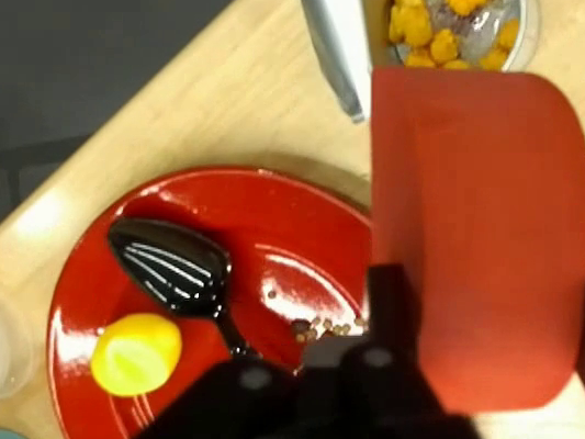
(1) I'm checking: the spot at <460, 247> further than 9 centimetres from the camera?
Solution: yes
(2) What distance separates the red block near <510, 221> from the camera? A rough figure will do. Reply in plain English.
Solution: Somewhere near 15 centimetres.
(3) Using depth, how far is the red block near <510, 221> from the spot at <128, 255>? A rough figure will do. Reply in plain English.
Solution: 35 centimetres or so.
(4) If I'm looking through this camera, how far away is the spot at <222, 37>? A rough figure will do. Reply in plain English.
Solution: It's roughly 48 centimetres from the lens.
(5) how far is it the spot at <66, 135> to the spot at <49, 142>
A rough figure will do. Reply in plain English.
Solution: Estimated: 5 centimetres.
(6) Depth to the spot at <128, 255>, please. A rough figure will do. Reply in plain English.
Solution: 48 centimetres.
